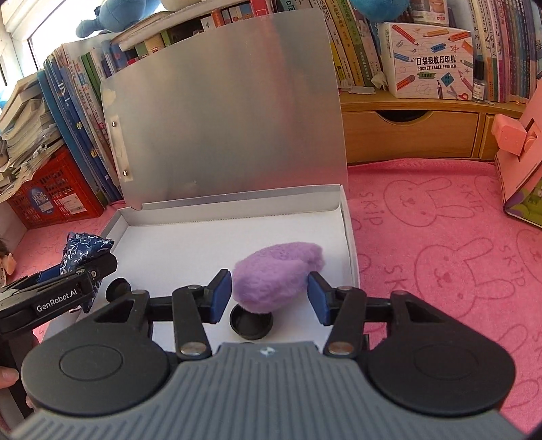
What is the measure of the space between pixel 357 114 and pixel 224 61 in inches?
6.56

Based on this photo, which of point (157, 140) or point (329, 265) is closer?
point (329, 265)

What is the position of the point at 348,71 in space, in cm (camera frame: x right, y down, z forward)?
(11.0, -19.7, 29.2)

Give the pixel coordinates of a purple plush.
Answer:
[278,281]

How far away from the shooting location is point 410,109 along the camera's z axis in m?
0.257

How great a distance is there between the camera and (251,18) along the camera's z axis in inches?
8.82

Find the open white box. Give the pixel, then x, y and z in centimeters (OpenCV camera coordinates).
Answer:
[349, 237], at (6.5, 1.8, 19.4)

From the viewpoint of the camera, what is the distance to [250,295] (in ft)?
0.444

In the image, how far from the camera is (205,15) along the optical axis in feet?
0.766

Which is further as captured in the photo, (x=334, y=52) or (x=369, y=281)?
(x=334, y=52)

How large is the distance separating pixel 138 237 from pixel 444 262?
1.168 feet

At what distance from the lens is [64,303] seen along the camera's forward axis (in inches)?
5.40

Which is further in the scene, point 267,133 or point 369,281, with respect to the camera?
point 267,133

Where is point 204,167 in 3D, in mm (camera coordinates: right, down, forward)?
(-81, -61, 311)

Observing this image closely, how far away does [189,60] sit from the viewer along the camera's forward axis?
250 mm

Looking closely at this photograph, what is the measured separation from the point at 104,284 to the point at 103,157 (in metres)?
0.205

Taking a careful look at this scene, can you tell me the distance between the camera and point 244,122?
27.5 cm

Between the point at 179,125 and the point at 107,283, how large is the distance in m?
0.215

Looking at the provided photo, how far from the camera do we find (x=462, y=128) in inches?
9.63
